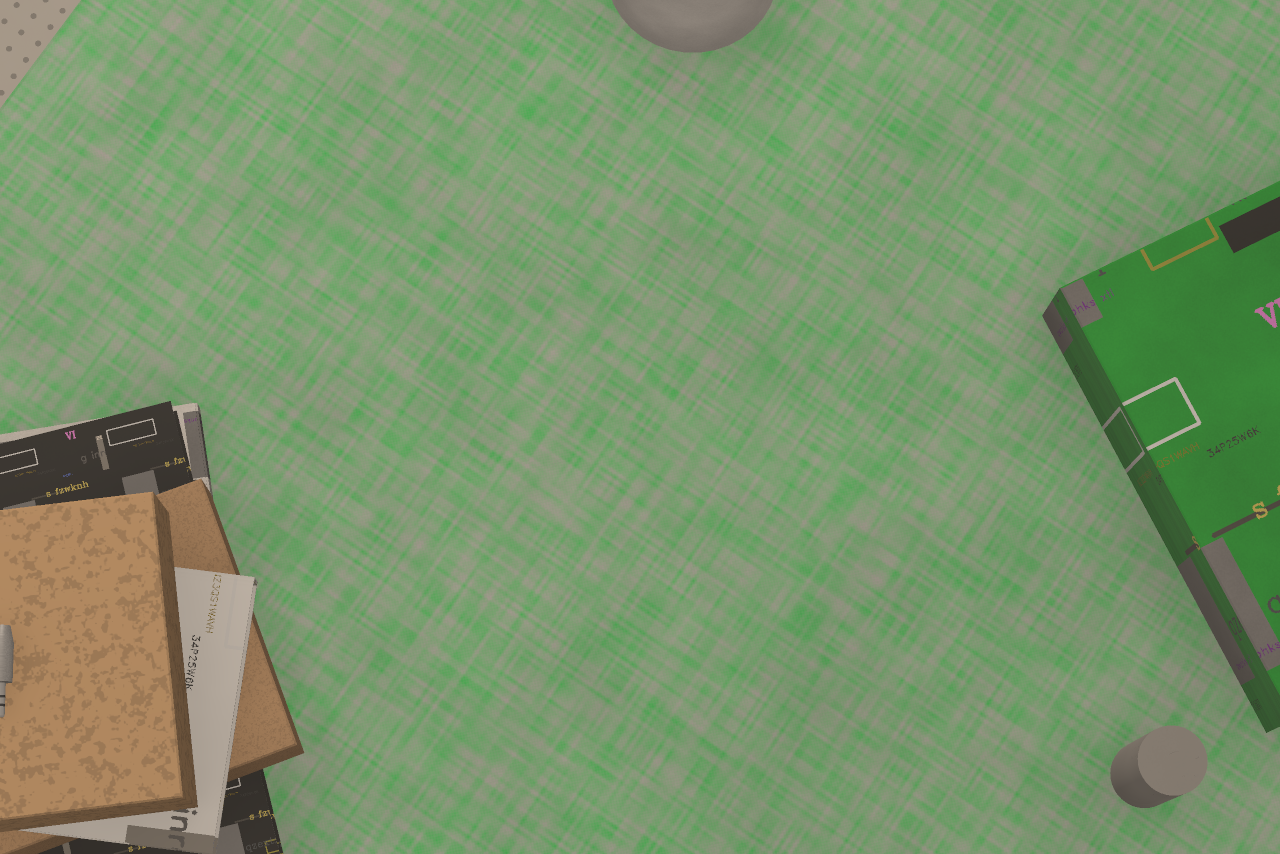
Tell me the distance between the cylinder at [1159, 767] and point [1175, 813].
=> about 0.2 ft
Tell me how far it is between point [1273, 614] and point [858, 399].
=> about 0.7 ft
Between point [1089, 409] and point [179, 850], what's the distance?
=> about 1.5 ft
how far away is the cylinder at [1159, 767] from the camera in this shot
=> about 4.2 ft
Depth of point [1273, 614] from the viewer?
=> about 4.3 ft
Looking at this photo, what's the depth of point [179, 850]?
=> about 4.2 ft
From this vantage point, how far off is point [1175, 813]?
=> about 4.4 ft
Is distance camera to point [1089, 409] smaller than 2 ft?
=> no
